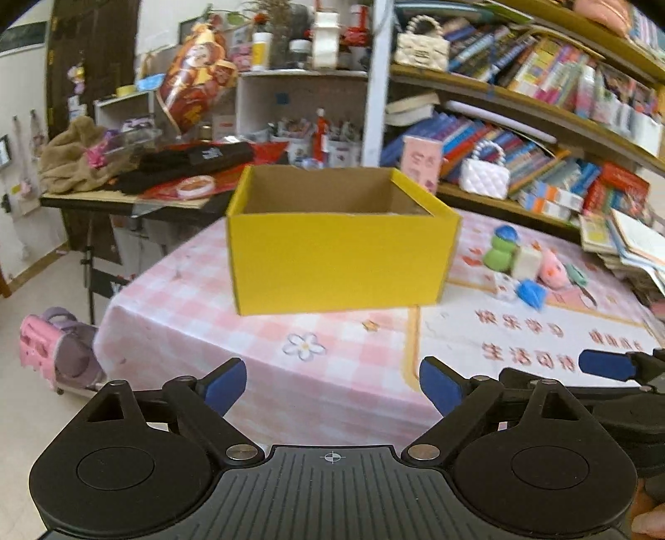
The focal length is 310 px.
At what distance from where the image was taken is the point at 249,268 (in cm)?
29.9

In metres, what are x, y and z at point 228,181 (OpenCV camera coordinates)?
(-0.239, -0.235, 0.639)

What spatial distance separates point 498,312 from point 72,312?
6.201 feet

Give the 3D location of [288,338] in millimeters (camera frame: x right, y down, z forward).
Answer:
(-47, 52, 310)

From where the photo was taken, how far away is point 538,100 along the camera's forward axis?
0.525 metres

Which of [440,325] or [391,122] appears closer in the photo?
[440,325]

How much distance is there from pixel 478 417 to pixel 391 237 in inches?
9.83

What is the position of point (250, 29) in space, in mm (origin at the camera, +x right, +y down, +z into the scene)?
(-286, -874, 757)

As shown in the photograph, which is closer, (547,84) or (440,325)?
(440,325)

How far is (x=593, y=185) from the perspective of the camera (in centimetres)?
62.0

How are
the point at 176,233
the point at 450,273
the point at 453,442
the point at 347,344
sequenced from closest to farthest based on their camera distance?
the point at 453,442 → the point at 347,344 → the point at 450,273 → the point at 176,233

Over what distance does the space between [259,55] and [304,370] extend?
0.861 metres

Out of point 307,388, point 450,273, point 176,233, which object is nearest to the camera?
point 307,388

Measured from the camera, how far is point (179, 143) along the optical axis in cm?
77.8

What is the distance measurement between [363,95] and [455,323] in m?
0.866

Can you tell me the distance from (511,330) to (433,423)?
0.563 ft

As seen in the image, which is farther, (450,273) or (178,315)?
(450,273)

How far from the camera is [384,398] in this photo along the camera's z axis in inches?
10.19

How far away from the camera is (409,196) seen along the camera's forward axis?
1.405ft

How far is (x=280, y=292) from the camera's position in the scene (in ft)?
1.058

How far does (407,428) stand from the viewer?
0.869ft

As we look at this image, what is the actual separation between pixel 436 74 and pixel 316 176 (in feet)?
1.419

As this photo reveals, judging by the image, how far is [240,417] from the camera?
340mm
